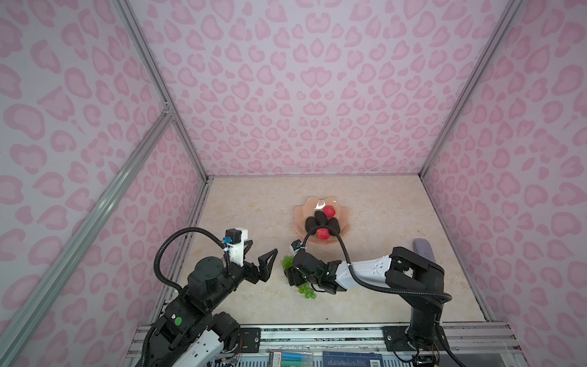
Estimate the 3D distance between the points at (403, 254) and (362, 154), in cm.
74.7
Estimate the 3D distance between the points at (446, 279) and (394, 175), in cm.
57.5
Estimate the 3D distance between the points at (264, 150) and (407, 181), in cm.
76.5
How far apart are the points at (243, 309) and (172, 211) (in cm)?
52.0
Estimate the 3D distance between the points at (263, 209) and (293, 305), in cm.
45.7
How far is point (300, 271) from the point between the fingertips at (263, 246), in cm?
14.1
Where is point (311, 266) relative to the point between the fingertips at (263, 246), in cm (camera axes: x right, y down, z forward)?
13.8, 6.3, 1.3
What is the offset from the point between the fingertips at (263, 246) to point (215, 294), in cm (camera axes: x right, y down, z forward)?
-8.1, 7.5, -15.3
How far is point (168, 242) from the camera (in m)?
0.44
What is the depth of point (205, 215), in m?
1.08
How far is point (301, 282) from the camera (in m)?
0.79
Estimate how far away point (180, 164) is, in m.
1.06
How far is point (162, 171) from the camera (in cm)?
93.4
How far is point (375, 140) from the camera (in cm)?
110.8
